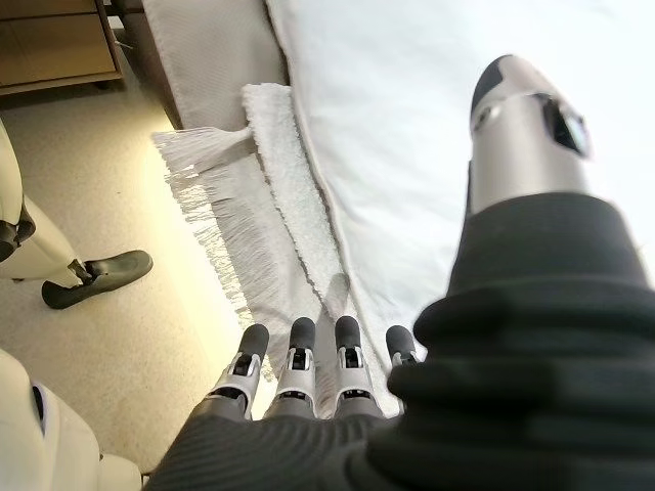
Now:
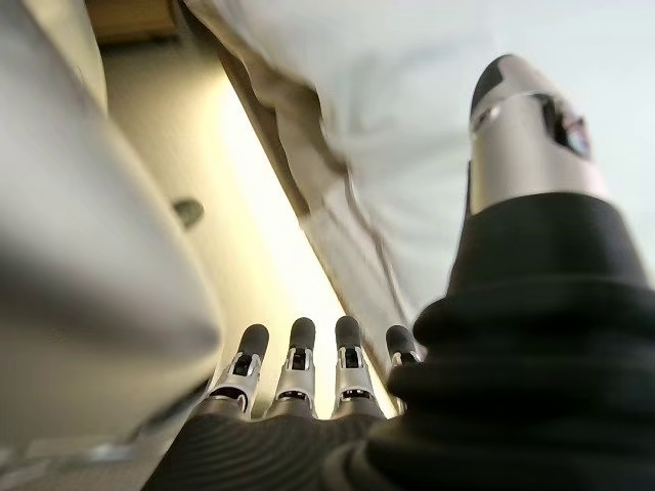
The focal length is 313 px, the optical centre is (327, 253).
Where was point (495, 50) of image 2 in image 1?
[390, 109]
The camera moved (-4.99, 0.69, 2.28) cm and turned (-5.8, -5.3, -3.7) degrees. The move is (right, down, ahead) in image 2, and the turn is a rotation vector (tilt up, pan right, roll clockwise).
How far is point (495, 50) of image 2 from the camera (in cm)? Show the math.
Match in image 1: (390, 109)
Lens distortion: small
Without the rotation = (390, 109) rotated by (5.8, 5.3, 3.7) degrees = (436, 70)
Disparity in x = 436 − 495 = -59 px
Pixels from centre = 436 − 327 = 109 px
Depth = (focal length × move right − pixels from centre × move ahead) / disparity = (313 × (-4.99) − 109 × 2.28) / (-59) = (-1561.87 − 248.52) / (-59) = -1810.39 / (-59) = 30.7 cm
